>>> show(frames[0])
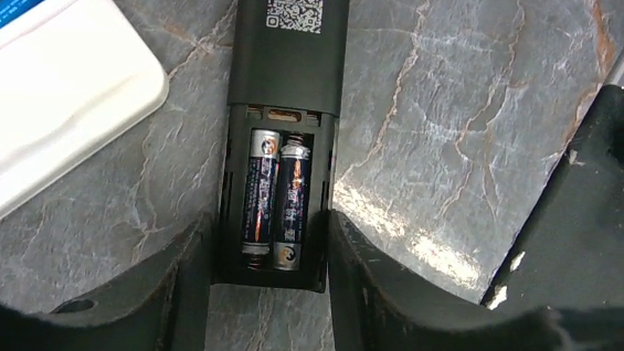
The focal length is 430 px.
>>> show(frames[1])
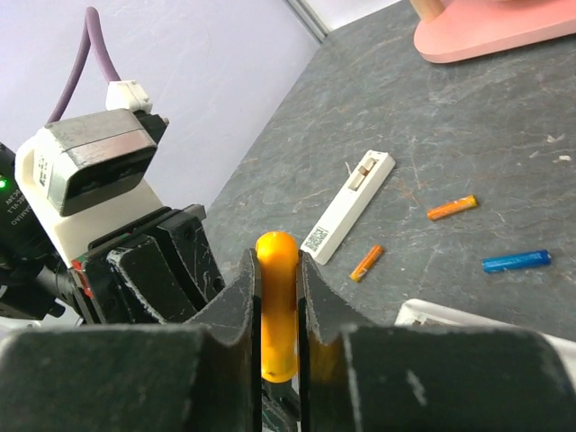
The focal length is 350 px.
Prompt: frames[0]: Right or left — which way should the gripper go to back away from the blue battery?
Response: Right.

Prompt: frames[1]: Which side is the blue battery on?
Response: Right.

